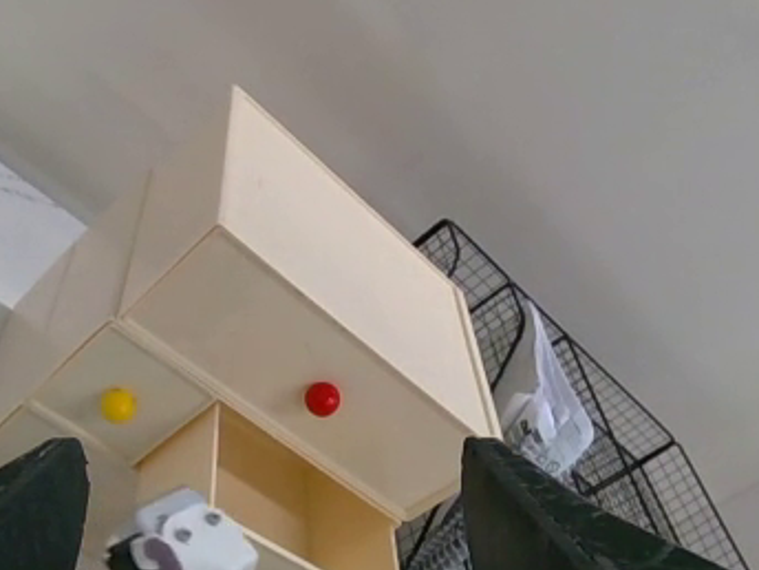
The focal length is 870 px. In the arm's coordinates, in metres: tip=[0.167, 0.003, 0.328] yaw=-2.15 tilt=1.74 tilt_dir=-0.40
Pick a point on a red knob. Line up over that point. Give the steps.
Red knob: at (323, 394)
Where the gripper would land: below the image
Gap right in the image ≈ 0.147 m
Gap up in the image ≈ 0.252 m
Image right, in the arm's axes = (cos(yaw), sin(yaw)) = (cos(-2.15), sin(-2.15)) = (-0.547, -0.837)
Image up, in the arm's axes = (-sin(yaw), cos(yaw)) = (0.837, -0.547)
Move = gap right · image right + gap up · image up = 0.147 · (-0.547, -0.837) + 0.252 · (0.837, -0.547) = (0.131, -0.261) m
Target = tip + move = (0.167, 0.003) + (0.131, -0.261) = (0.298, -0.258) m
Distance to move = √(0.131² + (-0.261)²) = 0.292 m
Already lined up (within 0.02 m)? 0.292 ≥ 0.02, so no
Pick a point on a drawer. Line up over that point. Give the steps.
Drawer: at (107, 361)
Where the gripper would land: below the image
Gap right in the image ≈ 0.052 m
Gap up in the image ≈ 0.254 m
Image right, in the arm's axes = (cos(yaw), sin(yaw)) = (cos(-2.15), sin(-2.15)) = (-0.547, -0.837)
Image up, in the arm's axes = (-sin(yaw), cos(yaw)) = (0.837, -0.547)
Move = gap right · image right + gap up · image up = 0.052 · (-0.547, -0.837) + 0.254 · (0.837, -0.547) = (0.184, -0.182) m
Target = tip + move = (0.167, 0.003) + (0.184, -0.182) = (0.351, -0.179) m
Distance to move = √(0.184² + (-0.182)²) = 0.259 m
Already lined up (within 0.02 m)? 0.259 ≥ 0.02, so no
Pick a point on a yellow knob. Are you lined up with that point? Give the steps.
Yellow knob: at (115, 403)
Where the gripper would land: below the image
Gap right in the image ≈ 0.070 m
Gap up in the image ≈ 0.250 m
Image right, in the arm's axes = (cos(yaw), sin(yaw)) = (cos(-2.15), sin(-2.15)) = (-0.547, -0.837)
Image up, in the arm's axes = (-sin(yaw), cos(yaw)) = (0.837, -0.547)
Move = gap right · image right + gap up · image up = 0.070 · (-0.547, -0.837) + 0.250 · (0.837, -0.547) = (0.171, -0.195) m
Target = tip + move = (0.167, 0.003) + (0.171, -0.195) = (0.338, -0.192) m
Distance to move = √(0.171² + (-0.195)²) = 0.259 m
Lined up (within 0.02 m)? 0.259 ≥ 0.02, so no
